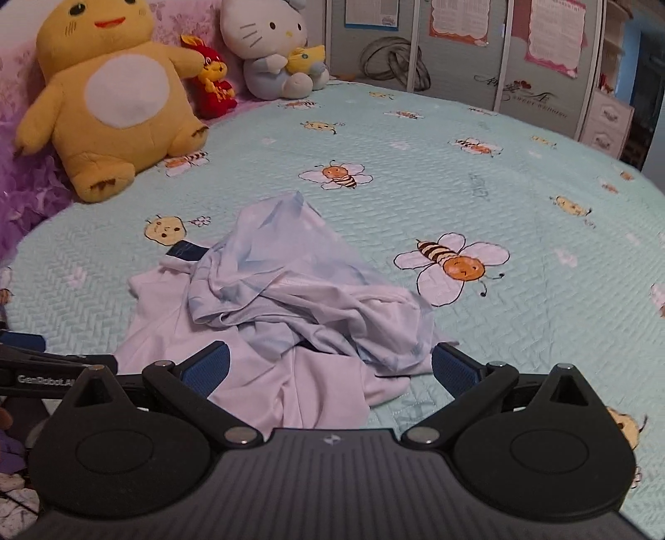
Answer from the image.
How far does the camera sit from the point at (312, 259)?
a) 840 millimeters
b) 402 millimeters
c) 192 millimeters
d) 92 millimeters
b
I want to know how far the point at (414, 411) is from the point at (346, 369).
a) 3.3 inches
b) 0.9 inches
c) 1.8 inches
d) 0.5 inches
a
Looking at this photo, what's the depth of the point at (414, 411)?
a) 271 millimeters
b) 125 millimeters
a
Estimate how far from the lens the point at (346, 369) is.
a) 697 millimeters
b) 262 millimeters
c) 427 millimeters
b
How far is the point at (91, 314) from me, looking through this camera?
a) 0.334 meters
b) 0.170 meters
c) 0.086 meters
a
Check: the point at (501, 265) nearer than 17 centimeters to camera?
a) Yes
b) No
b
